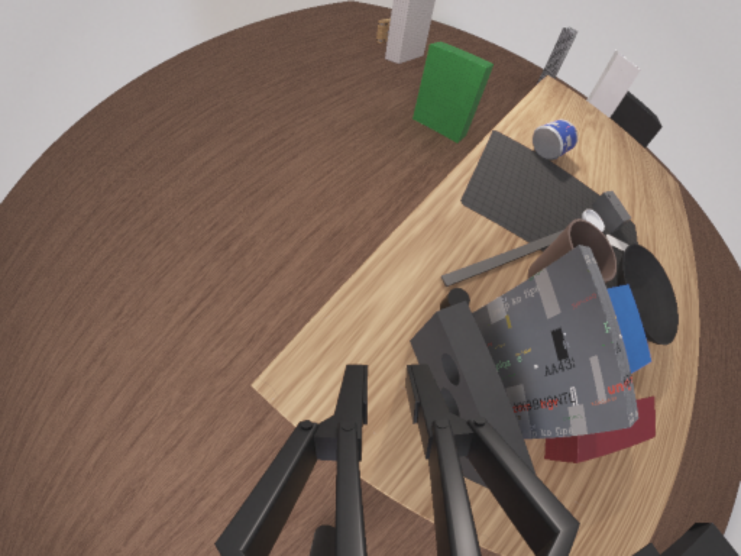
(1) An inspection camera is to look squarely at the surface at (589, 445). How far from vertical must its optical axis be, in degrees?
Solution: 0 deg
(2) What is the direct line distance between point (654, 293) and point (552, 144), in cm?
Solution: 35.9 cm
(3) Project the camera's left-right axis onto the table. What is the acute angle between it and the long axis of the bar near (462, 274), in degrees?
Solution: 22 deg
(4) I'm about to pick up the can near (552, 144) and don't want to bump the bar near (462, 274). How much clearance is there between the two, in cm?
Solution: 16.5 cm
